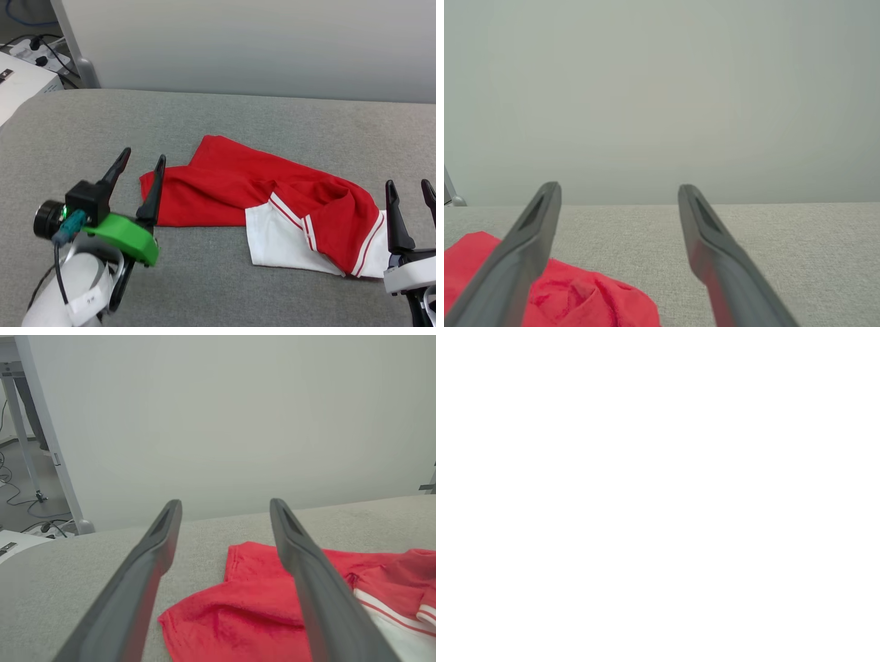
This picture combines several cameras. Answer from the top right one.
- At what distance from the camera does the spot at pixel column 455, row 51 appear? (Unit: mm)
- Approximately 561mm.
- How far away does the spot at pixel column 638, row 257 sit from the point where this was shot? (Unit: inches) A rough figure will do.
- Approximately 13in.
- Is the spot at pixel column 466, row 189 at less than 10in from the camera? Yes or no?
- No.
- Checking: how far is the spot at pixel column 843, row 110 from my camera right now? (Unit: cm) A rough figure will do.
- Approximately 53cm.
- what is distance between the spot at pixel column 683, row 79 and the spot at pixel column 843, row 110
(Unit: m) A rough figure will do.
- Approximately 0.26m.
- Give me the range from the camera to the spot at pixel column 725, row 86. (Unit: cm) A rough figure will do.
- Approximately 53cm.
